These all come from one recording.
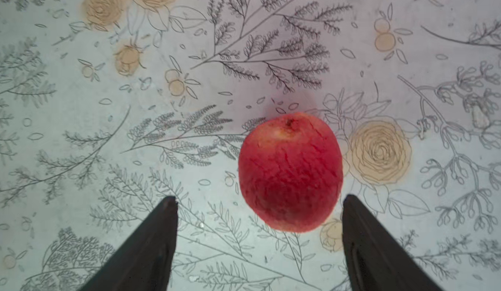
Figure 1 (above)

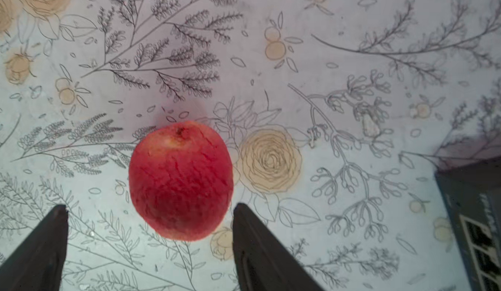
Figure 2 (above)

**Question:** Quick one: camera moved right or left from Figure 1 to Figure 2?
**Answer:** right

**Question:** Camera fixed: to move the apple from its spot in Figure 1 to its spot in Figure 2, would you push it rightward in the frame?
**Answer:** no

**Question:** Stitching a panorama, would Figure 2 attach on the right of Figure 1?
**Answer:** yes

